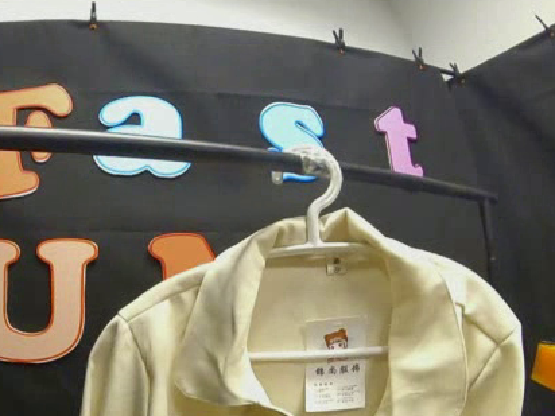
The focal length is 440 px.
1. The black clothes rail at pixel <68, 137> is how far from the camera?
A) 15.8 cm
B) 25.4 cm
B
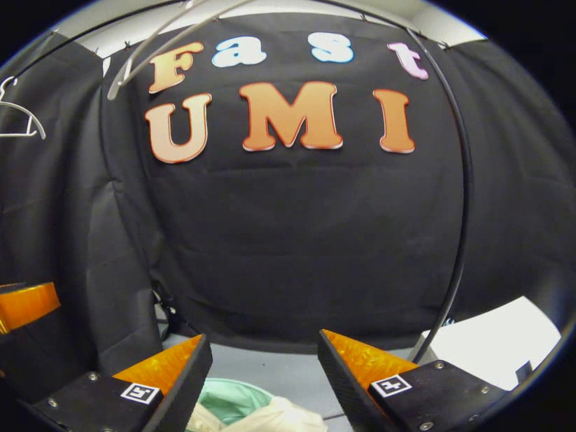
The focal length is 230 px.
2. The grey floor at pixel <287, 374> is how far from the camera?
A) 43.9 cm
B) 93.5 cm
B
